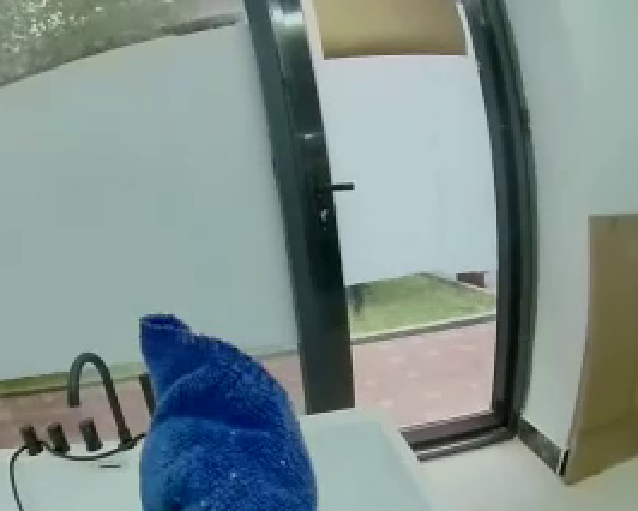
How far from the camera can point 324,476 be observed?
2.612 ft

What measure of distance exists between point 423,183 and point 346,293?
488 millimetres

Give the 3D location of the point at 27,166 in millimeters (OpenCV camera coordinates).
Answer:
(-1048, -387, 1104)

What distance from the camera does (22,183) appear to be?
3.621ft

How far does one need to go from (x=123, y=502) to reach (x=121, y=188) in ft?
3.349

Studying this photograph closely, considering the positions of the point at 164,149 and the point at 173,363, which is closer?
the point at 173,363

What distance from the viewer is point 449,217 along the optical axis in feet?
4.474

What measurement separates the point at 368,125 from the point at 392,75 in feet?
0.698

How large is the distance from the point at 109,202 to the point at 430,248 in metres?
1.175

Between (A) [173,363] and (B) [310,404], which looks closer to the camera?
(A) [173,363]

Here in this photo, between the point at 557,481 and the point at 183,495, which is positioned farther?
the point at 557,481

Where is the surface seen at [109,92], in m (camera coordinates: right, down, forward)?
(-0.710, -0.614, 1.147)

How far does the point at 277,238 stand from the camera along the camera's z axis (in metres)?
1.292

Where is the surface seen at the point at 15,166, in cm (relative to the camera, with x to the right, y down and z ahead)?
(-110.0, -39.5, 109.3)

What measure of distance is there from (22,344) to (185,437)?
5.187 ft

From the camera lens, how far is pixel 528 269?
1365mm

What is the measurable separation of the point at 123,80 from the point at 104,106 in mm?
115

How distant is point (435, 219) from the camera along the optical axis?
1356mm

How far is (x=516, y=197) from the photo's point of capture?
4.473 feet

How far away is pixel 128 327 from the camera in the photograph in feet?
3.982

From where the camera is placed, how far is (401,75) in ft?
4.275
